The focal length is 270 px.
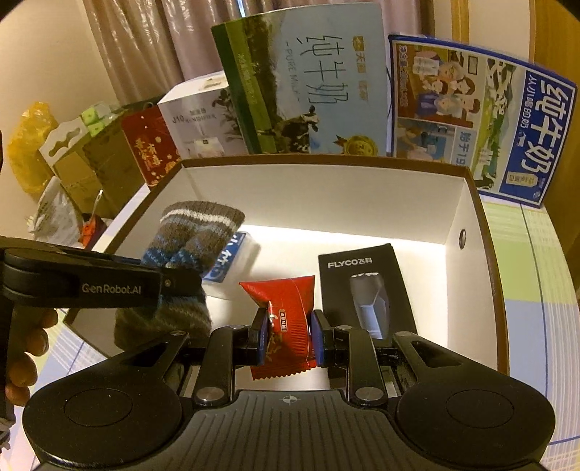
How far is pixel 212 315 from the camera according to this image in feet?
0.978

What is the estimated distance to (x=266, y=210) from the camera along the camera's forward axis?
0.345 meters

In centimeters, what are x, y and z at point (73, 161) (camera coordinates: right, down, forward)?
(-85.7, -35.2, 77.7)

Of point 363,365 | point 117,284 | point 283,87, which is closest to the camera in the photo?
point 363,365

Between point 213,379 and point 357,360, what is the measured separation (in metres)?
0.041

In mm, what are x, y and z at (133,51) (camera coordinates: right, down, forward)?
(-922, -1172, 1065)

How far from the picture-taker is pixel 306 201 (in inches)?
12.31

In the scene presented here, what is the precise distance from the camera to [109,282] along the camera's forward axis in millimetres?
100

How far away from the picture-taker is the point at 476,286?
0.583ft

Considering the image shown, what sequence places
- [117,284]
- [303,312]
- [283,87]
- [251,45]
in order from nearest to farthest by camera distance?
[117,284] < [303,312] < [251,45] < [283,87]

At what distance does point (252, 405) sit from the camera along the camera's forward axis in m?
0.053

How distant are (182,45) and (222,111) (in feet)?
3.765

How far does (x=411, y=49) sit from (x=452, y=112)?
100mm

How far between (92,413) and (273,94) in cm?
35.2

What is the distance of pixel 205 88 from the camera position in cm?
32.3

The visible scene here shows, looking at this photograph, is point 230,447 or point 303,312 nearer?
point 230,447

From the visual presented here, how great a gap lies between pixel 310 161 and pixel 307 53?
13.3cm

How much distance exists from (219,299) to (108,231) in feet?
1.052

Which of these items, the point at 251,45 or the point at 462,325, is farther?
the point at 251,45

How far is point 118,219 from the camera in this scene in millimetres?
466

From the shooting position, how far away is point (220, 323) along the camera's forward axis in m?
0.290

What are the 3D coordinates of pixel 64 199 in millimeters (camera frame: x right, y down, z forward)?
(-904, -206, 792)

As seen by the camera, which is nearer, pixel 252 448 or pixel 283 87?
pixel 252 448
